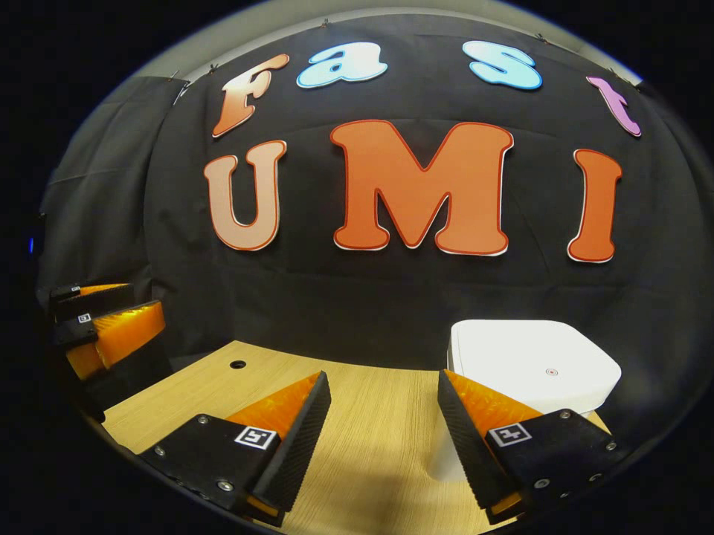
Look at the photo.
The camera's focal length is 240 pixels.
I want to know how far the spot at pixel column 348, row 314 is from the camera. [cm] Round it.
~59cm
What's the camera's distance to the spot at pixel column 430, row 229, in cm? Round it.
~44cm
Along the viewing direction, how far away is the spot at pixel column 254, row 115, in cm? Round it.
~44cm
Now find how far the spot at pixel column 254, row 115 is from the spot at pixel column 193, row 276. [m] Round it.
~0.58m
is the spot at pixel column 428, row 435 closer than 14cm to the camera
no
